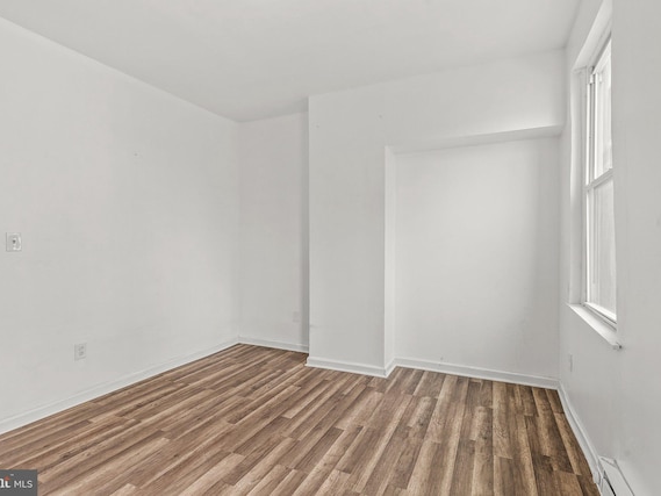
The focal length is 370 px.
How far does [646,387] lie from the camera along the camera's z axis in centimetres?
131

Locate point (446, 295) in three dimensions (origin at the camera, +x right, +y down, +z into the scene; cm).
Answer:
(111, 45, 351)

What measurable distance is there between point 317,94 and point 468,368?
3029 mm

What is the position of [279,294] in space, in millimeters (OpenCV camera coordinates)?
(-612, 555, 4396)

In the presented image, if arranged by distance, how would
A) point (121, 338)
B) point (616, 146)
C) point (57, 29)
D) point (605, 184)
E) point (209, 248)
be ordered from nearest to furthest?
point (616, 146)
point (605, 184)
point (57, 29)
point (121, 338)
point (209, 248)

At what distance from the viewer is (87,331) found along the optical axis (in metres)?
2.90

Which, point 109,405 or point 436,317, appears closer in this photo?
point 109,405

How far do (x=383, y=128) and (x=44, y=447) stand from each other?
342cm

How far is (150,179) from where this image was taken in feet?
11.4

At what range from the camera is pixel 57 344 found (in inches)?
106

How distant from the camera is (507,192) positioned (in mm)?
3265

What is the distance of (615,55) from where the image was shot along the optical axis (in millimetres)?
1660

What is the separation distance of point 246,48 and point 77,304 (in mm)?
2378

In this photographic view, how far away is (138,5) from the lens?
2.29m

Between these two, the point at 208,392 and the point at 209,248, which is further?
the point at 209,248

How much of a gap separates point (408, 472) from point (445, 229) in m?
2.16

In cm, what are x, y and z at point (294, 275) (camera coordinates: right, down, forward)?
(-42, 33, 431)

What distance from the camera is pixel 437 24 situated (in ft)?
8.29

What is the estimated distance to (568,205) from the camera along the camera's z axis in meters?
2.63

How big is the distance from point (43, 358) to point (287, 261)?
2.40m

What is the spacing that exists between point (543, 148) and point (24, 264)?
4.07 metres

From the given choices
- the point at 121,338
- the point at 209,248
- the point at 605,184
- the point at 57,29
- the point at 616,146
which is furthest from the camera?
the point at 209,248

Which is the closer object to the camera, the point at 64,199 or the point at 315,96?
the point at 64,199
